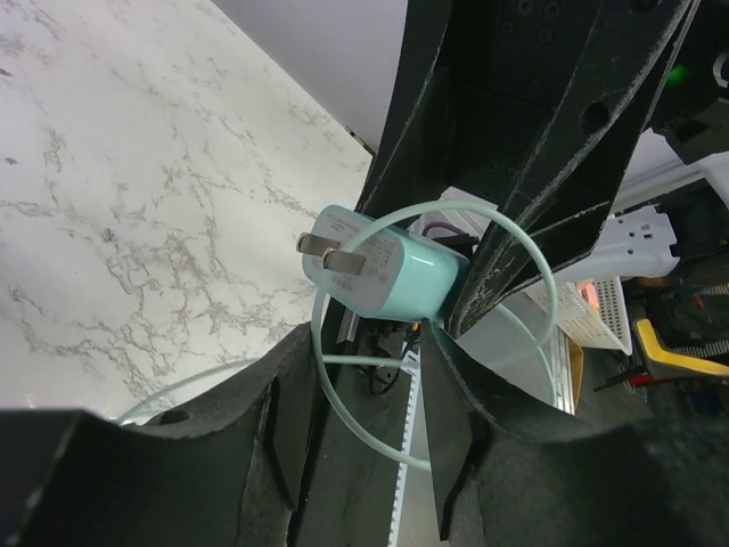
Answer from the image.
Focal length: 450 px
### real length of the plug? (Unit: cm) Tell me briefly.
I make the plug about 5cm.

### How far is the plug at (x=399, y=278) from the metal prong at (x=337, y=261)? (Unit: cm) Tell me briefly.
About 2cm.

### What width must the gripper clear to close on the plug? (Unit: cm) Tell me briefly.
3cm or so.

